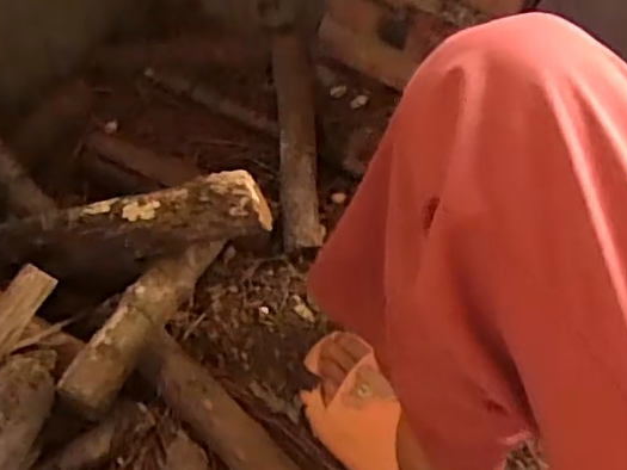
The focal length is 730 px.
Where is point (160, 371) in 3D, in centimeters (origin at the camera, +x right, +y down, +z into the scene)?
(-15.6, 14.0, 74.7)

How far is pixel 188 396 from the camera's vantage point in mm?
724

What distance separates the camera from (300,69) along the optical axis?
112.6 centimetres

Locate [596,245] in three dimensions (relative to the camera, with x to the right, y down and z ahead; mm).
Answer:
(133, 5, 339)

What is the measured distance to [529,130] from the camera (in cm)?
35.3

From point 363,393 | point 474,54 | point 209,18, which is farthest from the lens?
point 209,18

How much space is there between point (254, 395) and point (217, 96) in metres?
0.473

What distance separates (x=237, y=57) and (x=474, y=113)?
842 millimetres

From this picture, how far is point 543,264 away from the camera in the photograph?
352mm

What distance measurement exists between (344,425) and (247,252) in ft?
0.825

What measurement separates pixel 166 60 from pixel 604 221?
0.925 metres

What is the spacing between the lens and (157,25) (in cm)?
124.5

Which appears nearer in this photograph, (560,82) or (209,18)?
(560,82)

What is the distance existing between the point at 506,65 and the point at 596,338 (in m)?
0.143

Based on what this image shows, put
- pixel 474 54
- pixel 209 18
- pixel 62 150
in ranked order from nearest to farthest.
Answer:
pixel 474 54 → pixel 62 150 → pixel 209 18

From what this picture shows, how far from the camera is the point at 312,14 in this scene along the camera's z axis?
1151 mm

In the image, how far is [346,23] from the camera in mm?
1108

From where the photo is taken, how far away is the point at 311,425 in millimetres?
762

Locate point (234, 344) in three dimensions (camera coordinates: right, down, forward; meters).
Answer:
(-0.086, 0.120, 0.797)

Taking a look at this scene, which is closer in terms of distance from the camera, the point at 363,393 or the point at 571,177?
the point at 571,177

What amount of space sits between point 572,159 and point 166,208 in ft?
1.463

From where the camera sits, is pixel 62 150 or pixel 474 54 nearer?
pixel 474 54

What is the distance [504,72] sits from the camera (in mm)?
366
